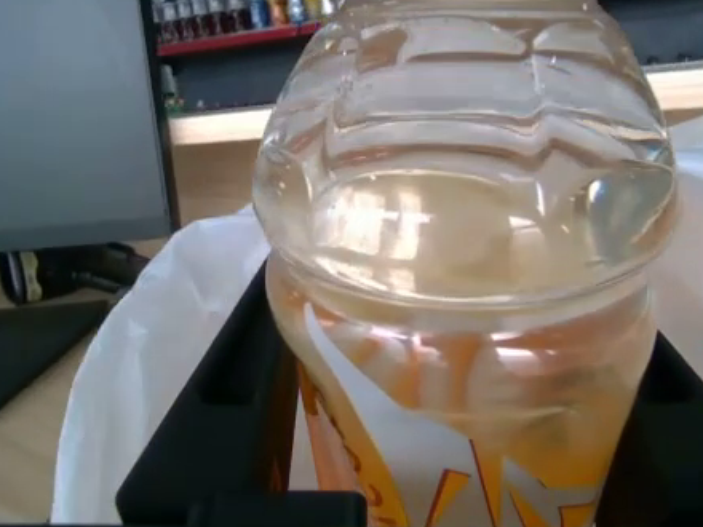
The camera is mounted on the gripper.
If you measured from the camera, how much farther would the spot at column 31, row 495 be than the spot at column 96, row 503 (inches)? 7
